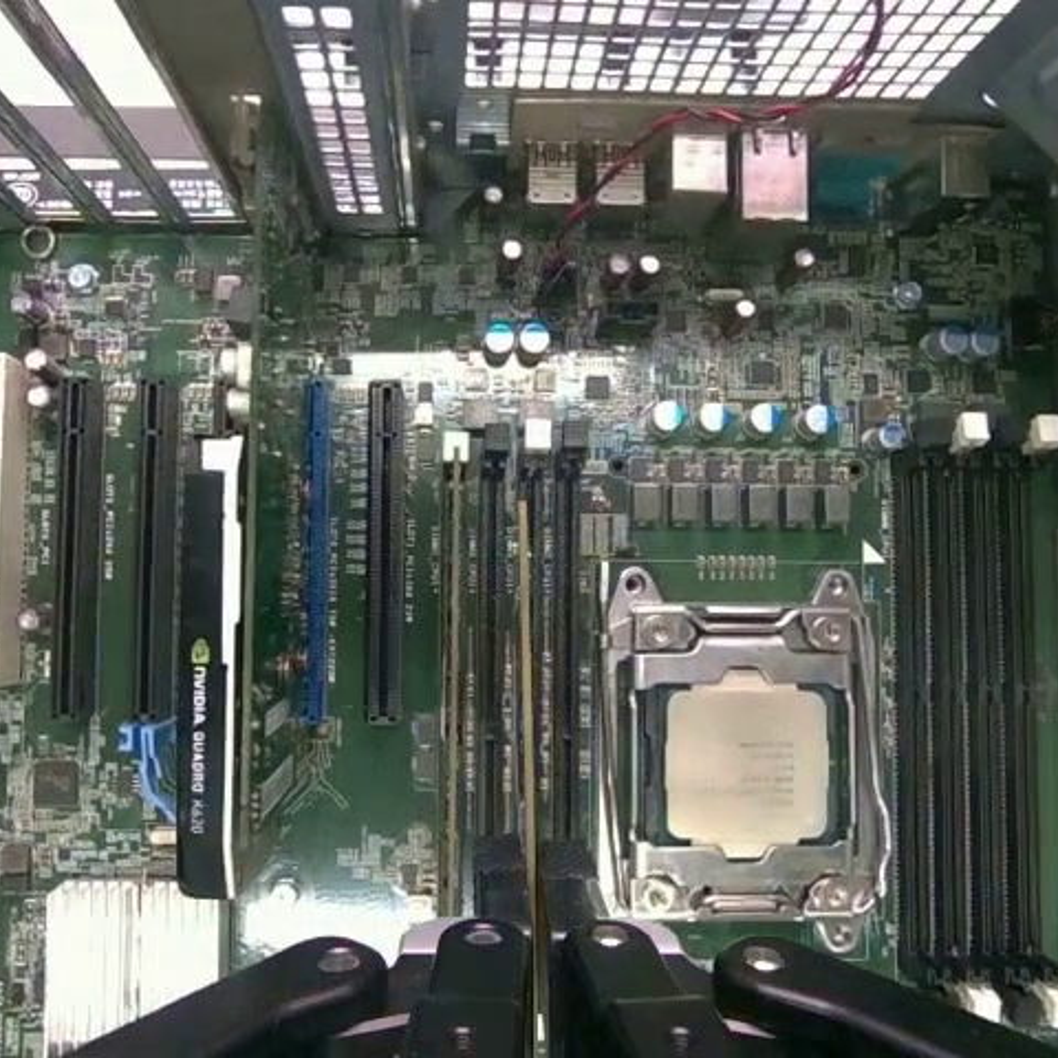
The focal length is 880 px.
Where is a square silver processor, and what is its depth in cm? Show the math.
Position in the image: (737, 706)
Edges: (745, 605), (745, 915)
Apparent size = 915 − 605 = 310 px
Actual size ≈ 8.2 cm
Depth = focal length × actual size ÷ apparent size = 880 × 8.2 ÷ 310 = 23.3 cm
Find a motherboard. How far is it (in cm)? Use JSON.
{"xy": [624, 541], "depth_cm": 23.7}
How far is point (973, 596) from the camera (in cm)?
23.7
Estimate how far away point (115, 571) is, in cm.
23.3
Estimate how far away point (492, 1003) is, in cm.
9.6
